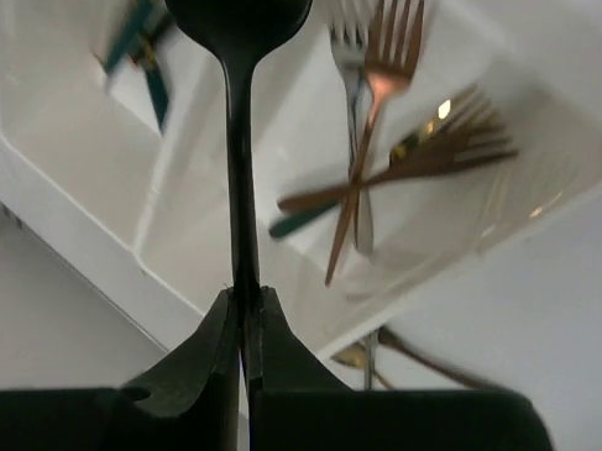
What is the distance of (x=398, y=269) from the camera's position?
1.144 ft

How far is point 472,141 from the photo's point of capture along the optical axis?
0.26m

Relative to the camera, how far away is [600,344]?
0.30 meters

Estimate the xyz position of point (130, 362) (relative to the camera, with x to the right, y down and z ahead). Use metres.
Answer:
(-0.285, 0.229, 0.792)

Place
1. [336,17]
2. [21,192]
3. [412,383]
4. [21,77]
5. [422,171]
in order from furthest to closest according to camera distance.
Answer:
[21,192]
[412,383]
[21,77]
[422,171]
[336,17]

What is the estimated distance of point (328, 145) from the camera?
30.9 cm

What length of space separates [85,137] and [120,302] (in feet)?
1.20

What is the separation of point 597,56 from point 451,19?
62mm

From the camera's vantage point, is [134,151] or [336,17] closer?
[336,17]

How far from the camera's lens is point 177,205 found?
0.35m

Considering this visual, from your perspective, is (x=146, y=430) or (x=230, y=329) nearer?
(x=146, y=430)

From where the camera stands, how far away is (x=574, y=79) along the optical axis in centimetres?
15.6

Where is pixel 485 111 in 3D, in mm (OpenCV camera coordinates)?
(91, -56, 249)

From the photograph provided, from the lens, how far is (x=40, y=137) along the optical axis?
0.35 meters

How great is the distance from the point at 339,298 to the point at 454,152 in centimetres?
16.0

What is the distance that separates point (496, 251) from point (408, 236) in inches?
5.24

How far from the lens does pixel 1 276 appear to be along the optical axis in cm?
77.8

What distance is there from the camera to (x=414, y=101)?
0.26 m

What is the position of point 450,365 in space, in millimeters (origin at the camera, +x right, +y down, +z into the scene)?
(116, 109, 385)

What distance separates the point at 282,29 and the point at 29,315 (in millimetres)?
794

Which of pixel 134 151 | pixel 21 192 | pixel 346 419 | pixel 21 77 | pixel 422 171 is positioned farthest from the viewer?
pixel 21 192

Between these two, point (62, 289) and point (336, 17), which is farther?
point (62, 289)

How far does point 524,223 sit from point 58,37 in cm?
32.4
